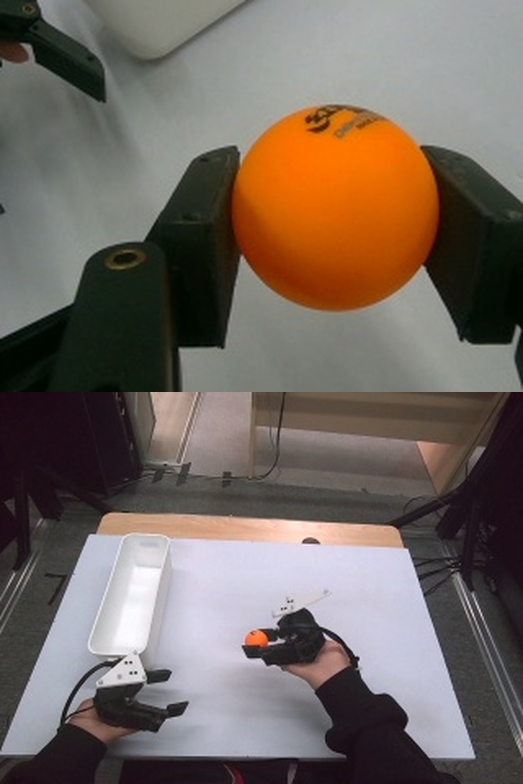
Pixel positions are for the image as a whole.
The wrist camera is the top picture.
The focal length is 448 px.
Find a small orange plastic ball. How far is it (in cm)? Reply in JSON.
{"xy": [335, 210], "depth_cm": 8.0}
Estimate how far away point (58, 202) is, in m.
0.244
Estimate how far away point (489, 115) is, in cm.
19.8
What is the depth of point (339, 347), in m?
0.170
